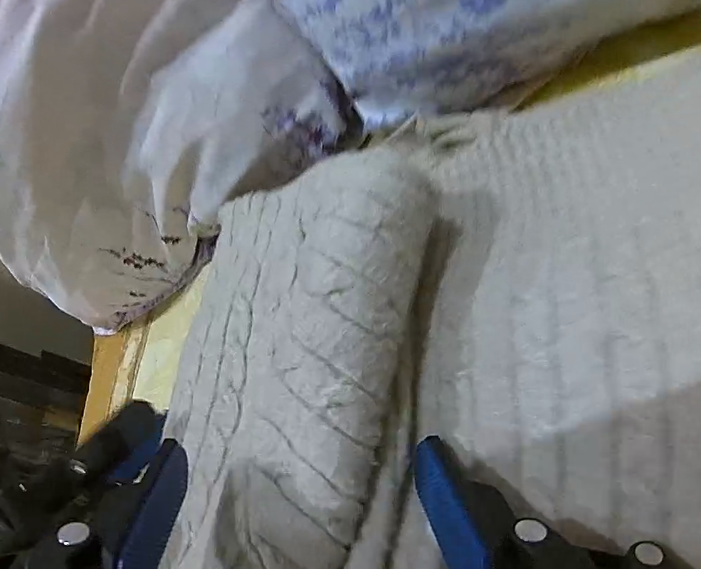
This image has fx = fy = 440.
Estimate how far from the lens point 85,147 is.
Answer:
Estimated at 9.7 inches.
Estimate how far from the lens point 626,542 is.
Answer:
Estimated at 2.8 inches.
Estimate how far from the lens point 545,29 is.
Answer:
Estimated at 5.2 inches.
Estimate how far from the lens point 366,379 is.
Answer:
Estimated at 4.7 inches.
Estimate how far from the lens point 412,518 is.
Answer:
Estimated at 4.3 inches.
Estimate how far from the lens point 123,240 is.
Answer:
Estimated at 12.8 inches.
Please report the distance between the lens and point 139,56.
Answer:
I'd say 8.1 inches.
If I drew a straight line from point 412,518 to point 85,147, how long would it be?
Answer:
Roughly 11.3 inches.
